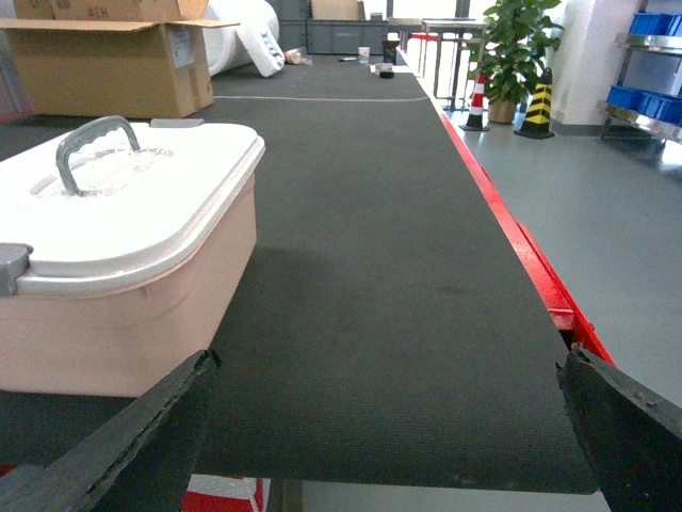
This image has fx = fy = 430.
Guess how far the spot at (x=153, y=304) is from the lens. Use centimetres.
29.3
The spot at (x=589, y=354) is how far from the spot at (x=193, y=70)? Use centimetres.
142.6
Looking at this photo, what's the depth of the spot at (x=193, y=70)? Use centimetres.
127.5
Which is farther from the spot the photo was taken from, the spot at (x=177, y=248) or the spot at (x=589, y=354)?
spot at (x=177, y=248)
Report the depth value at the spot at (x=644, y=431). Use centimetres.
7.4
Work out how far the spot at (x=199, y=278) is from the camera's viewpoint. Use centimetres.
34.8
